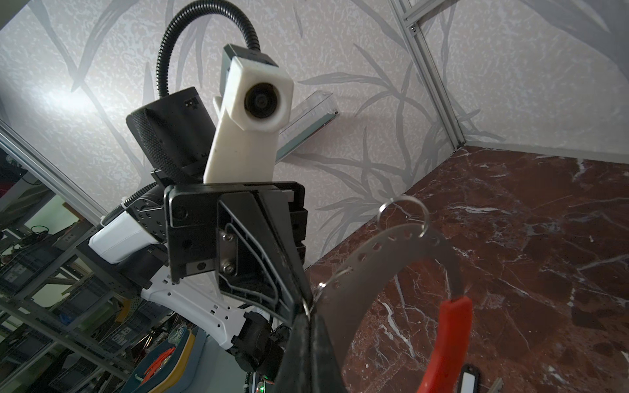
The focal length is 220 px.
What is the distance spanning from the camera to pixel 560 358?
10.65 inches

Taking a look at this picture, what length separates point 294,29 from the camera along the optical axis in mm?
606

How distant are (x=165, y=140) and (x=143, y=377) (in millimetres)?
925

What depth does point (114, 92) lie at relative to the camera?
0.585 m

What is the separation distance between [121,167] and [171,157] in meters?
0.612

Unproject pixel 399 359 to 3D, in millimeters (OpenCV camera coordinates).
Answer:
(159, 256, 376)

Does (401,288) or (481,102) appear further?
(481,102)

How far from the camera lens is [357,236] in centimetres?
69.5

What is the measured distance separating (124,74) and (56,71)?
15.3 cm

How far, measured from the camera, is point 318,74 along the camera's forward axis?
25.45 inches

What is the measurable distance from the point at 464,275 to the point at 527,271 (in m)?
0.086

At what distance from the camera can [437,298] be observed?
0.410 meters

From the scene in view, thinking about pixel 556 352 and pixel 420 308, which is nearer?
pixel 556 352

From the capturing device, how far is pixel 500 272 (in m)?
0.378

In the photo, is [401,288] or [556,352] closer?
[556,352]

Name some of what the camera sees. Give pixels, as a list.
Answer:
- keyring (426, 214)

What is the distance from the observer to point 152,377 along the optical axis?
661 mm

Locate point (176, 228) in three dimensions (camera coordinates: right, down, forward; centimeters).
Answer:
(-8.1, 1.7, 13.9)
